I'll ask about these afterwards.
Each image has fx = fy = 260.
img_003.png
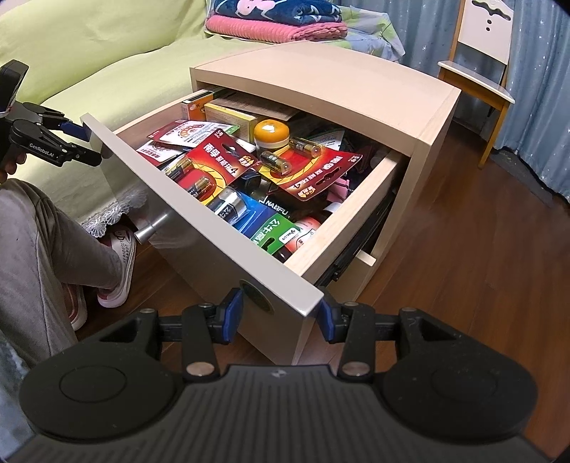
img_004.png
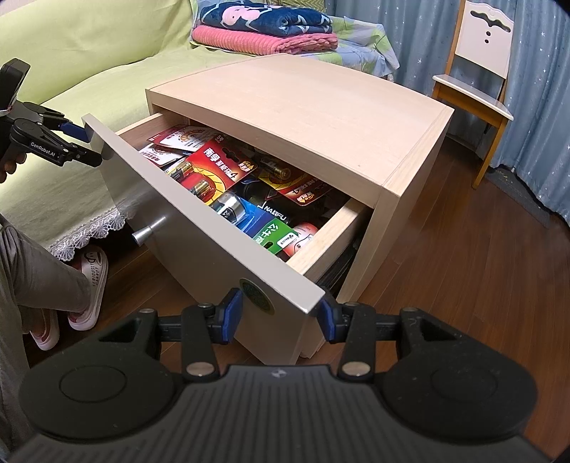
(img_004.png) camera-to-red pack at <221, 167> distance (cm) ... 29.5
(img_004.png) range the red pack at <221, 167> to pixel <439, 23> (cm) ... 158.5
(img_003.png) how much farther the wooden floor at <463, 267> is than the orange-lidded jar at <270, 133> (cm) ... 37.6
